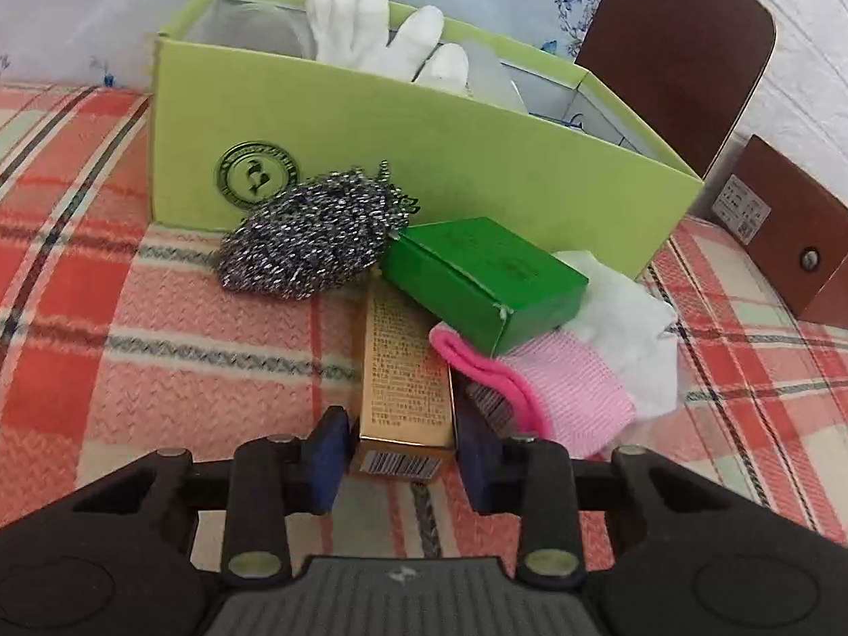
Compared with 0.1 m, is the green box at <497, 287> narrower?
yes

Which direction, right or left, gets the green box at <497, 287> over to the red plaid cloth at <49, 337>?
left

